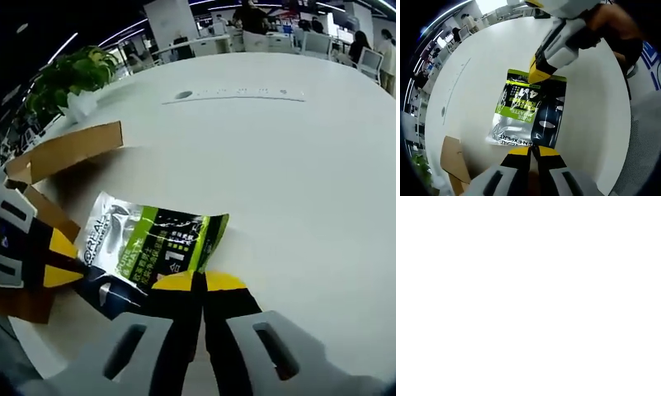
The camera's distance to the spot at pixel (x=544, y=138) comes out to 12.3 cm.
The depth of the spot at pixel (x=501, y=45) is 22.1 cm.
The camera is separated from the soft foil pouch at (x=524, y=112) by 14.1 cm.
The camera depth at the white table at (x=477, y=86) is 18.1 cm.
The camera's distance to the spot at pixel (x=466, y=98) comes out to 17.7 cm.
